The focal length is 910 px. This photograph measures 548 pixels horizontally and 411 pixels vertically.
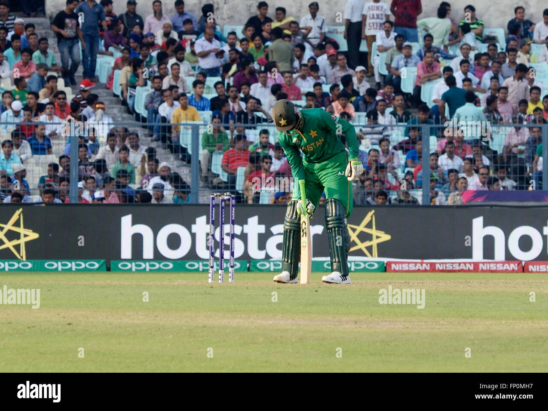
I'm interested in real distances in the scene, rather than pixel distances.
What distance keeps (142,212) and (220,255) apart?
4.93 meters

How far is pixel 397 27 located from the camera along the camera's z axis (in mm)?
26699

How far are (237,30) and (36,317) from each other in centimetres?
1913

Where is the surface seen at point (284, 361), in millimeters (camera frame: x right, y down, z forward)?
(73, 1108, 6469)

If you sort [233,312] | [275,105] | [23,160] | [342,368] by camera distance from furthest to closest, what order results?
[23,160] > [275,105] > [233,312] > [342,368]

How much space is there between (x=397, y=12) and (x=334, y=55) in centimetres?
275

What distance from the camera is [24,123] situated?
18225mm

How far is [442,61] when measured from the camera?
1031 inches

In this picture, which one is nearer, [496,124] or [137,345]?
[137,345]

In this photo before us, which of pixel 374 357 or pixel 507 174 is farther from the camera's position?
pixel 507 174

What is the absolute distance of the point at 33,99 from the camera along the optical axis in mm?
22304

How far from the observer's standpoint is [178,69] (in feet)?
77.5

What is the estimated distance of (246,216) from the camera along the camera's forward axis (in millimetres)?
18501

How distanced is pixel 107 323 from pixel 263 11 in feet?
63.2

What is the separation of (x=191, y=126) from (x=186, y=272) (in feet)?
9.65

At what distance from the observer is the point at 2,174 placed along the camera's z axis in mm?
18178

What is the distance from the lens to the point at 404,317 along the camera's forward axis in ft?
30.1

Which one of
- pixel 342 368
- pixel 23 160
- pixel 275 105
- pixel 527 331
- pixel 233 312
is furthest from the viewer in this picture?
pixel 23 160

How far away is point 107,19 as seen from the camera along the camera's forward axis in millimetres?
26115

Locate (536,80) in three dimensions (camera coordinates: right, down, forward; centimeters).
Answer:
(744, -354, 2584)

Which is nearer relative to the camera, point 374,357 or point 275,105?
point 374,357

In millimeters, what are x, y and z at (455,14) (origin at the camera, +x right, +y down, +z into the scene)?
(5674, -5962, 28462)

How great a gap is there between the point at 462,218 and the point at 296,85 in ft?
24.8
